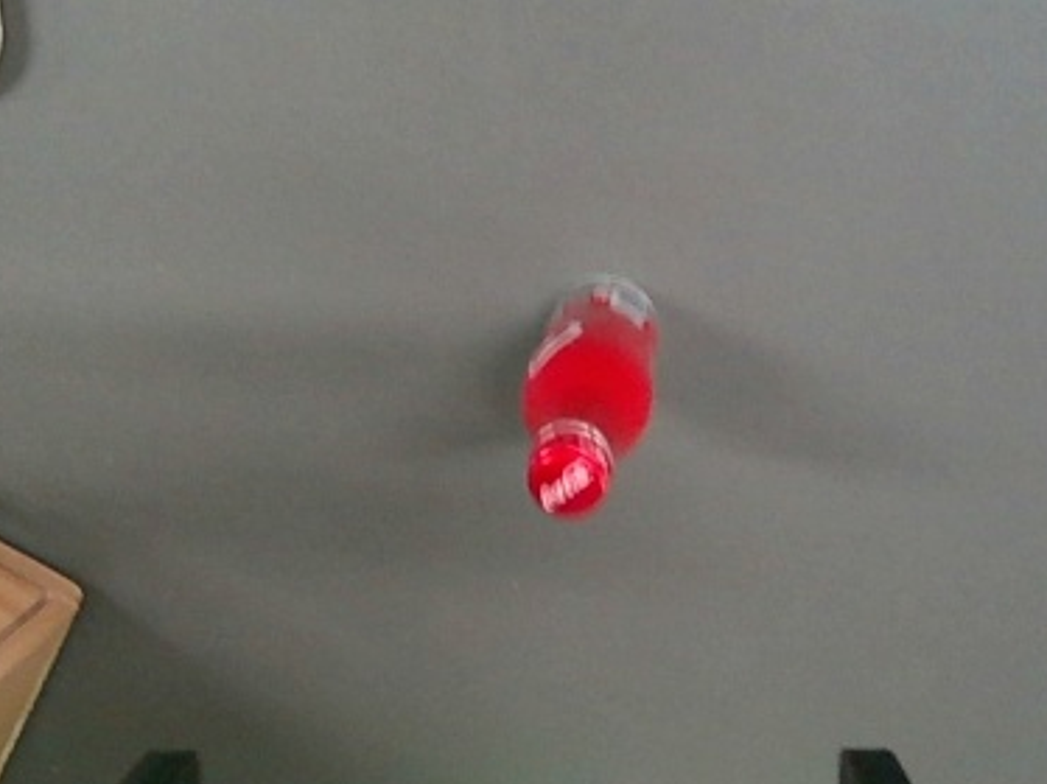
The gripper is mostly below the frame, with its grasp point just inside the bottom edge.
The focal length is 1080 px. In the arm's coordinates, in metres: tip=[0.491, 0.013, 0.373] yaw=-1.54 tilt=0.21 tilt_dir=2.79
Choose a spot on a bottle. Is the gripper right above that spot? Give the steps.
Bottle: pixel (592, 373)
Spot straight below the gripper: (621, 256)
Offset right in the picture ≈ -0.006 m
Offset up in the picture ≈ -0.017 m
Picture right, in the arm's axes = (cos(yaw), sin(yaw)) = (cos(-1.54), sin(-1.54)) = (0.031, -1.000)
Picture up, in the arm's axes = (-sin(yaw), cos(yaw)) = (1.000, 0.031)
Move = offset right * picture right + offset up * picture up = -0.006 * (0.031, -1.000) + (-0.017) * (1.000, 0.031) = (-0.017, 0.005) m
Target = tip + move = (0.491, 0.013) + (-0.017, 0.005) = (0.474, 0.018) m
Distance to move = sqrt((-0.017)^2 + 0.005^2) = 0.018 m
Lined up (within 0.02 m)? 0.018 < 0.02, so yes
